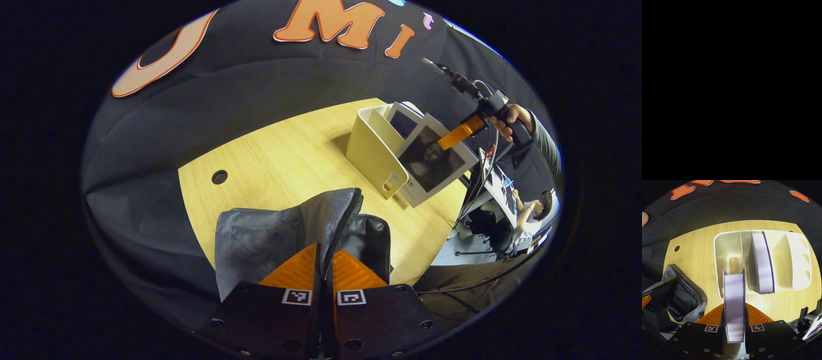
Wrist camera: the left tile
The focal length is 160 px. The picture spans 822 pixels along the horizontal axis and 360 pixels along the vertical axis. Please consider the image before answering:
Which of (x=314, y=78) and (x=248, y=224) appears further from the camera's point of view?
(x=314, y=78)

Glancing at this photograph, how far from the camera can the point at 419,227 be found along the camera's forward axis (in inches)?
16.81

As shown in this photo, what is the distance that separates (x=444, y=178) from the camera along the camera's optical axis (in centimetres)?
28.1

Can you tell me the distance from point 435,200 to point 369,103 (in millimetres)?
715

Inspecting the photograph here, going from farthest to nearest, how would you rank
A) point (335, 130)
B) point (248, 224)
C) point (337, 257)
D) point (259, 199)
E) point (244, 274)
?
point (335, 130) → point (259, 199) → point (248, 224) → point (244, 274) → point (337, 257)

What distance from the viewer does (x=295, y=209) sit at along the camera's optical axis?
38.5 centimetres

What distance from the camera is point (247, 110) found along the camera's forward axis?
439 mm

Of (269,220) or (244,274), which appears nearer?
(244,274)

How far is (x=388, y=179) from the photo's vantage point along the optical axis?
423mm

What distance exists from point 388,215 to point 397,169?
167 millimetres

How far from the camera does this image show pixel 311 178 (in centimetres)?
47.7

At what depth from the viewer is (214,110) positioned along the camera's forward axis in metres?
0.35

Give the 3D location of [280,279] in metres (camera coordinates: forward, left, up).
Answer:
(0.079, 0.024, -0.066)

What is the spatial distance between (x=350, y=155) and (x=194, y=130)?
1.696ft

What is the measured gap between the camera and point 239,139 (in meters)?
0.53

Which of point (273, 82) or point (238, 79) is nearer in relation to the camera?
point (238, 79)

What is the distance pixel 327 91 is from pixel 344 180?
17.55 inches

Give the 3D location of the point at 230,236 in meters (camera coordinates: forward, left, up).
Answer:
(0.305, 0.203, -0.138)

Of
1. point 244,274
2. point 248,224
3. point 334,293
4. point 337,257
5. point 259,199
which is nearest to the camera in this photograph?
point 334,293

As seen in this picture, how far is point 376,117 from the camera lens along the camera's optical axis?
1.415ft

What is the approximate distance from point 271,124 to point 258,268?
56.8 cm

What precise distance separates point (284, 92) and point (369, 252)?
0.59 m

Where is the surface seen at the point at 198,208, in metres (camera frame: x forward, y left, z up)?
(0.362, 0.353, -0.083)
